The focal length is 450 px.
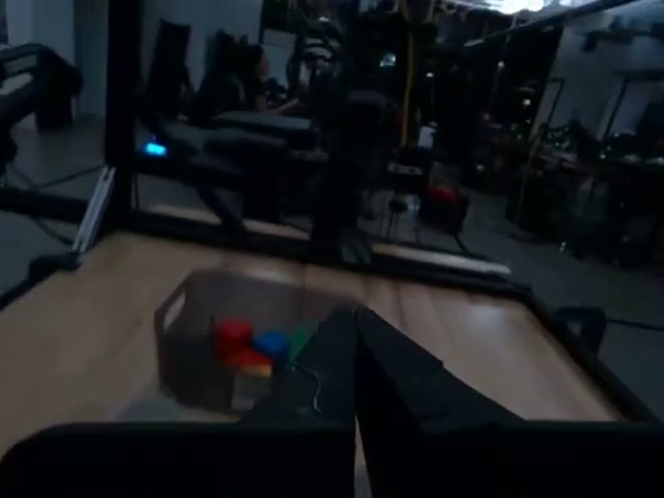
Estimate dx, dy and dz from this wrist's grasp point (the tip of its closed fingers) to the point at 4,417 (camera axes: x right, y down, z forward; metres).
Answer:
(-0.271, 0.118, 0.238)

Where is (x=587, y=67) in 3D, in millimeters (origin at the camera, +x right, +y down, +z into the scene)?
(2520, -1800, 4518)

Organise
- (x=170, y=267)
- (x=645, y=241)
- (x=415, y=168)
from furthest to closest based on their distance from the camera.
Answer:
(x=645, y=241) → (x=170, y=267) → (x=415, y=168)

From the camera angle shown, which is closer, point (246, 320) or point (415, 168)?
point (246, 320)

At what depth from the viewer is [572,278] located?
368.2cm

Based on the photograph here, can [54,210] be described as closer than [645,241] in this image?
Yes

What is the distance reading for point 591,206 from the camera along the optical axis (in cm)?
436.7

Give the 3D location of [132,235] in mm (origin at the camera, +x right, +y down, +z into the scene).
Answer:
(-343, -23, 749)

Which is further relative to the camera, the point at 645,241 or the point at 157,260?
the point at 645,241

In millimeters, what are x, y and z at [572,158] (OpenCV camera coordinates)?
(2413, -913, 4604)

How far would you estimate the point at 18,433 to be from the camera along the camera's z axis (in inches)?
13.19

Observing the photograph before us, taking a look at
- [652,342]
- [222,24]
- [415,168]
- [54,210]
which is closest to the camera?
[415,168]

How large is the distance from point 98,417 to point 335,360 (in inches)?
14.71

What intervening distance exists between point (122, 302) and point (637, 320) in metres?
3.483

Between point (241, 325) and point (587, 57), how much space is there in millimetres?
5196

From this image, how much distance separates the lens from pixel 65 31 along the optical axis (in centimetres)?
486.3

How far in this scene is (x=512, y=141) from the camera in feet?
15.971

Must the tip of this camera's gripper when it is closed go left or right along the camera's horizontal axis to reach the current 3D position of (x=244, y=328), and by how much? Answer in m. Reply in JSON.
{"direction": "left", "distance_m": 0.099}

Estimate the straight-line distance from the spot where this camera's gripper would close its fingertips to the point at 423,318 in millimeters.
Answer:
576

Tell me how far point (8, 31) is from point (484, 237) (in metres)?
5.243

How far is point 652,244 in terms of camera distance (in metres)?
4.218

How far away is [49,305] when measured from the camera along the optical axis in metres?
0.507

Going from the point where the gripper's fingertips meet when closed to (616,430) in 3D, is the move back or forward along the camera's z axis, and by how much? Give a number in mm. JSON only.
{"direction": "back", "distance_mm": 73}

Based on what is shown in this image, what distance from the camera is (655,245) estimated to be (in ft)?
14.142

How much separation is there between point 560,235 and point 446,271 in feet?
13.985

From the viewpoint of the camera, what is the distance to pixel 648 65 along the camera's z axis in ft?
14.219

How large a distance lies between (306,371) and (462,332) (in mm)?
618
